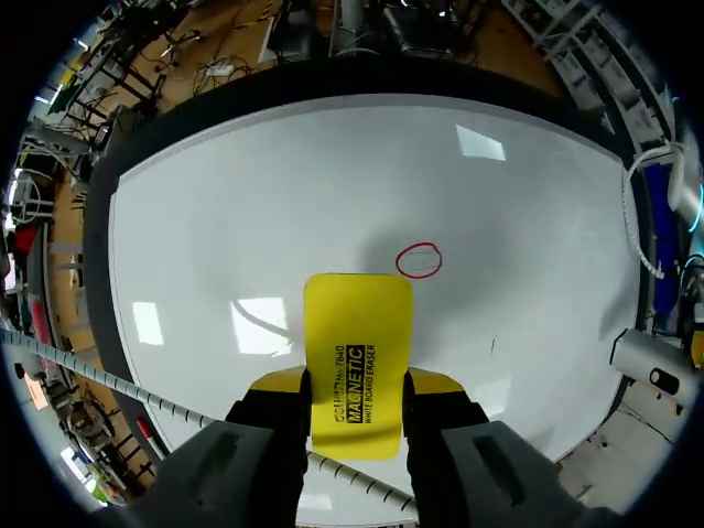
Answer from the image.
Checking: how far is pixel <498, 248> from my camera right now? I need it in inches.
Approximately 7.0 in.
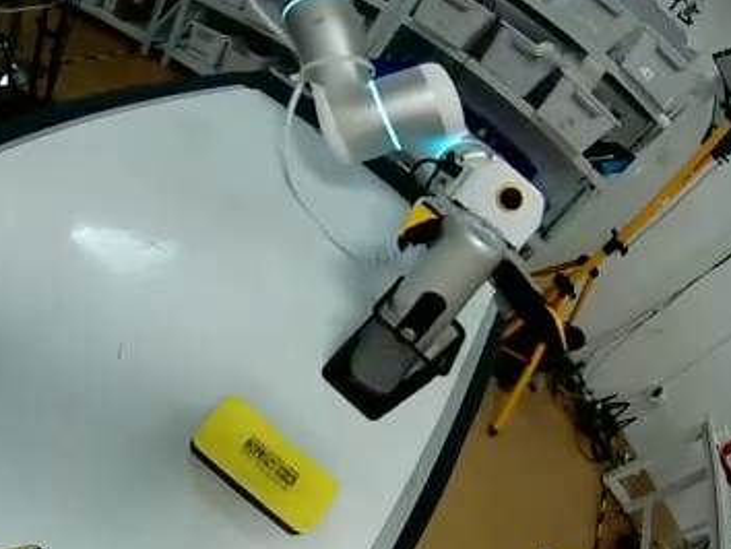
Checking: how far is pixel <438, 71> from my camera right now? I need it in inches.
Approximately 20.2 in.
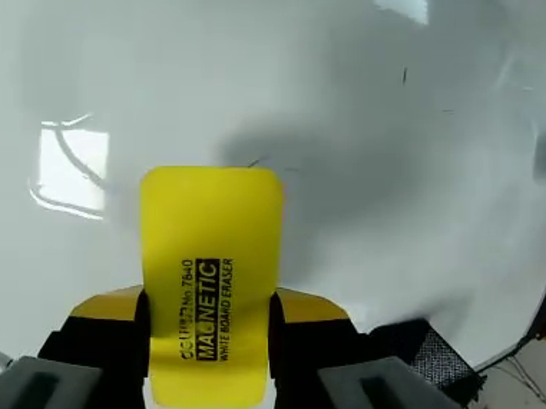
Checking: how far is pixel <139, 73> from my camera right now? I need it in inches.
Approximately 6.0 in.
